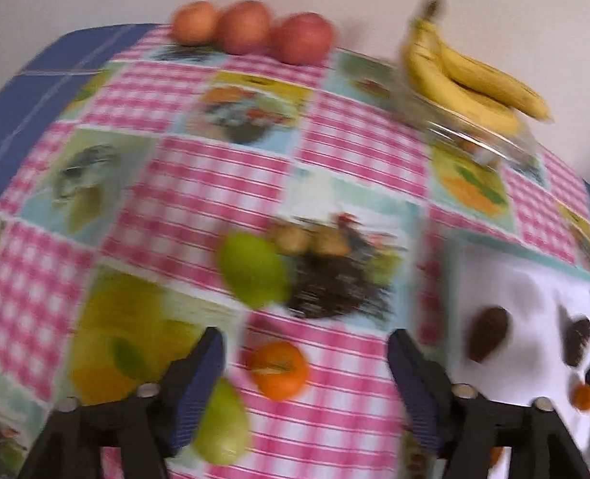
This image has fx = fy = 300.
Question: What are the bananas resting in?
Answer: A clear plastic container

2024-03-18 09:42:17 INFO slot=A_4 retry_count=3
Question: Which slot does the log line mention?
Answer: A_4

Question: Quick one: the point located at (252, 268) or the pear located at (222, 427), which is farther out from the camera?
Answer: The point located at (252, 268) lies farther out.

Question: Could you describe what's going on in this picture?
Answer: A dark two-fingered gripper reaches over a table covered with a pink-and-white checked cloth printed with fruit pictures. Several fruits, or things that look like fruit, are spread out on it, including a small orange one near the gripper, green ones and a dark, wrinkled one. Three reddish round fruits and a clear container with bananas sit toward the back, and a white bin with a green-grey rim holds a few more items on the right.

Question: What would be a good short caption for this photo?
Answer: Robot gripper over fruit on a checked tablecloth

